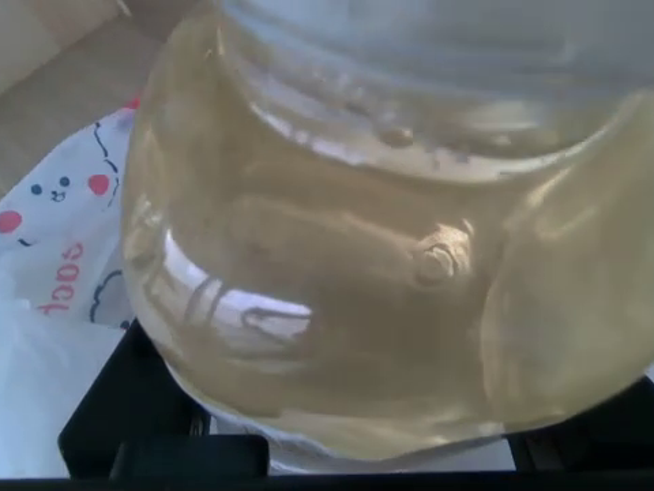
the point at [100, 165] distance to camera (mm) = 216
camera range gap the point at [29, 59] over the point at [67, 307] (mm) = 178
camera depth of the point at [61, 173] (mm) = 202
